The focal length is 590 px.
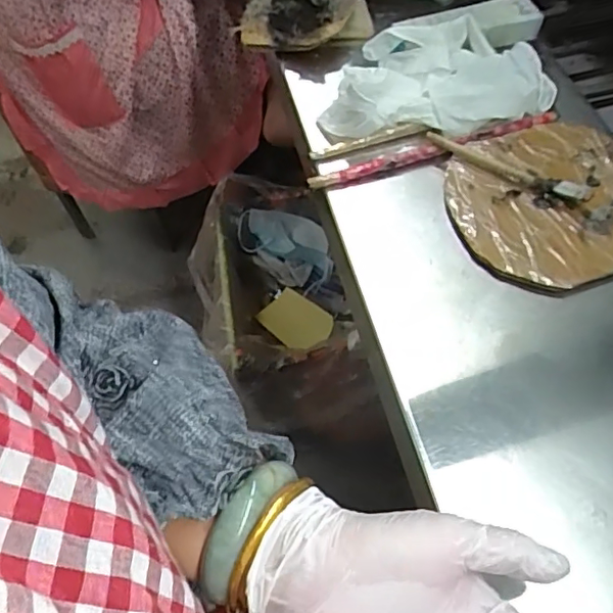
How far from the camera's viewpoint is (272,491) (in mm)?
274

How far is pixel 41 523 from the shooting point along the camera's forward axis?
0.17 meters

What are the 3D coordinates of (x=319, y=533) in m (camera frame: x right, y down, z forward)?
(0.006, 0.101, 0.263)

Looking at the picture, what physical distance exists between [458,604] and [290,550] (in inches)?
3.07

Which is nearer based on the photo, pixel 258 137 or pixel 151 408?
pixel 151 408

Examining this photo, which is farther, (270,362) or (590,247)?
(270,362)

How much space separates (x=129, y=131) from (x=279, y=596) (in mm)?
944

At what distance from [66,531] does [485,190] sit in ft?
1.24

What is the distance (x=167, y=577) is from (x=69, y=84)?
0.95 metres

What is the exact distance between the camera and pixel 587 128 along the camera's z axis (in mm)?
490

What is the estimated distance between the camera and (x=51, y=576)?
164 millimetres

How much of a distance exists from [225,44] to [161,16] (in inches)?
4.11

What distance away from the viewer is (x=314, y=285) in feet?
3.12

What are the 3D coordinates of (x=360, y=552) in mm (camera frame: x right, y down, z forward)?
(23, 107, 257)

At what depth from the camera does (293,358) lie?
782 millimetres

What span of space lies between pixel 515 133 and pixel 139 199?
0.91 metres

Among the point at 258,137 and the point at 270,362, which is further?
the point at 258,137

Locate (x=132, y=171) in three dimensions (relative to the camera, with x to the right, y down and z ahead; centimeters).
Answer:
(-32.7, -25.4, 110.9)

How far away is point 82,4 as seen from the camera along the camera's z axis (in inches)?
34.86

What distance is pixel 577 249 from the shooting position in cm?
41.6

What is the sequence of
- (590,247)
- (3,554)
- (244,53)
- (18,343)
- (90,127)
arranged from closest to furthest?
(3,554)
(18,343)
(590,247)
(244,53)
(90,127)

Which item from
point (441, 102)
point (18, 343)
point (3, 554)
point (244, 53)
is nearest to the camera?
point (3, 554)

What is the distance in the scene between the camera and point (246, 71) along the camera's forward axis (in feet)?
3.07
